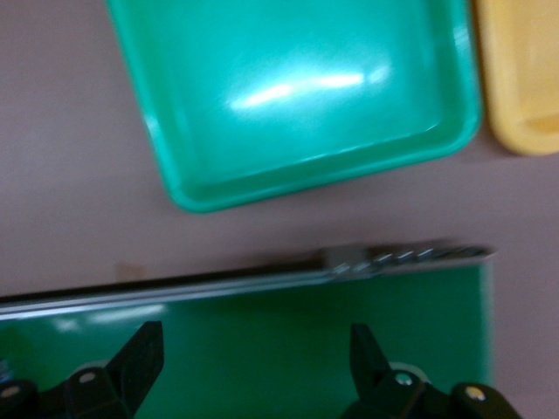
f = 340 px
* **the yellow tray at <519, 30> left or right of hand:** right
* **finger-to-green tray at <271, 98> gap:** 19.4 cm
* **the yellow tray at <519, 30> depth along approach from the fingertips:** 11.3 cm
